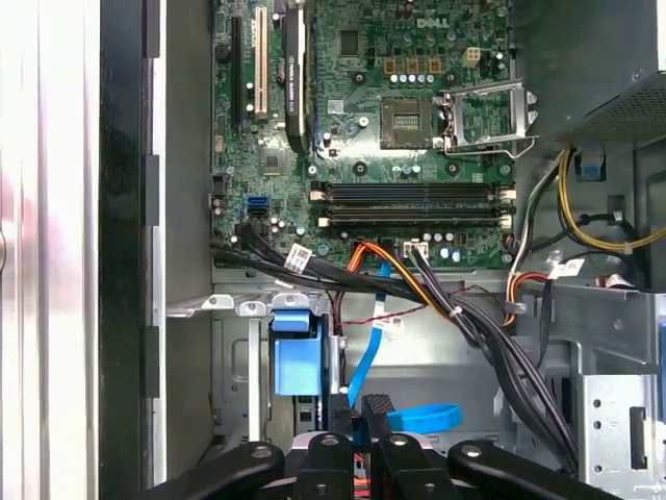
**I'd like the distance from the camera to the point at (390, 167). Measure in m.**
about 0.336 m

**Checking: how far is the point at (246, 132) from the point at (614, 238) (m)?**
about 0.317 m

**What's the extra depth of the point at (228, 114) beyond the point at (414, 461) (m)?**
about 0.235 m

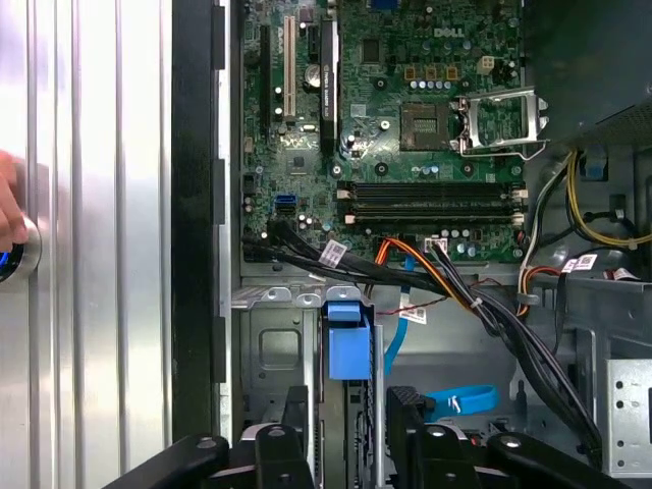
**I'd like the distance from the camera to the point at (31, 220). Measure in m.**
about 0.356 m

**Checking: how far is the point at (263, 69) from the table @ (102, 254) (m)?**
about 0.218 m

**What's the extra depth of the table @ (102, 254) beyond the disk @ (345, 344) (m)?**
about 0.157 m

